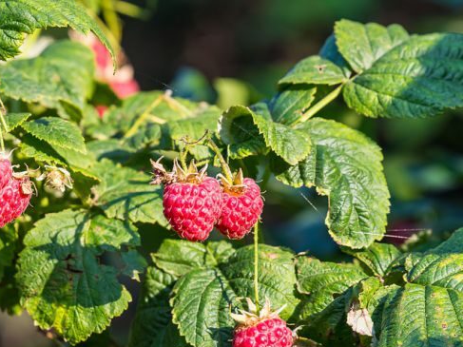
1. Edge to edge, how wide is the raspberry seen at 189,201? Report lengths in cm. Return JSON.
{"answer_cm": 2.1}
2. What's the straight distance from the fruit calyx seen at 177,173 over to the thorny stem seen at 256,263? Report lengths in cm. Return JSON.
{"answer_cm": 4.1}
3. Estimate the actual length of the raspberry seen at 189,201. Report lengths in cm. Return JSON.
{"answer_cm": 3.0}
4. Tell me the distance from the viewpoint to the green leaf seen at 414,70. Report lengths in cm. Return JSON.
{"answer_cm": 51.8}
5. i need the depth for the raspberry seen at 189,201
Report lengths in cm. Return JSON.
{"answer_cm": 44.7}
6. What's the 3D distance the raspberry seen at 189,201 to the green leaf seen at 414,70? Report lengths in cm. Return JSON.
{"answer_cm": 12.2}
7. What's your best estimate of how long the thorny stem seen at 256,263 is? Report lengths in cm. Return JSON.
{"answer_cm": 3.0}
